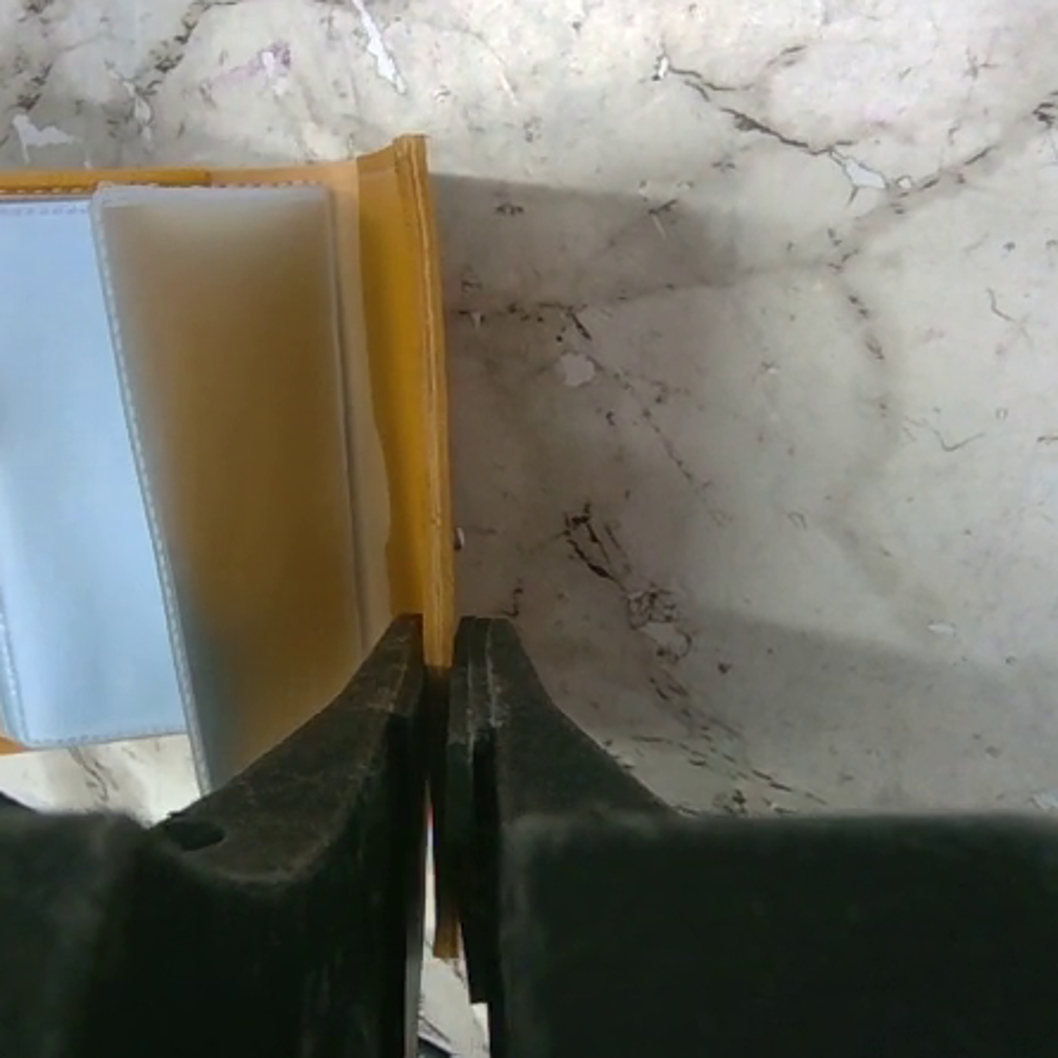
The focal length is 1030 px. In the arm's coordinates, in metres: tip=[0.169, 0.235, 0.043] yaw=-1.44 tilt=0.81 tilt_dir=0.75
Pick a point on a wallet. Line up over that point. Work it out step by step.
Wallet: pixel (174, 538)
Where the gripper would land: (556, 578)
Error right in the picture ≈ -0.033 m
Error up in the picture ≈ 0.014 m
Picture right, in the arm's axes = (cos(yaw), sin(yaw)) = (cos(-1.44), sin(-1.44)) = (0.130, -0.991)
Picture up, in the arm's axes = (-sin(yaw), cos(yaw)) = (0.991, 0.130)
Move = error right · picture right + error up · picture up = -0.033 · (0.130, -0.991) + 0.014 · (0.991, 0.130) = (0.010, 0.035) m
New position = tip + move = (0.169, 0.235) + (0.010, 0.035) = (0.179, 0.270) m
Distance to move = √(0.010² + 0.035²) = 0.036 m
Lined up already (within 0.02 m)? 0.036 ≥ 0.02, so no
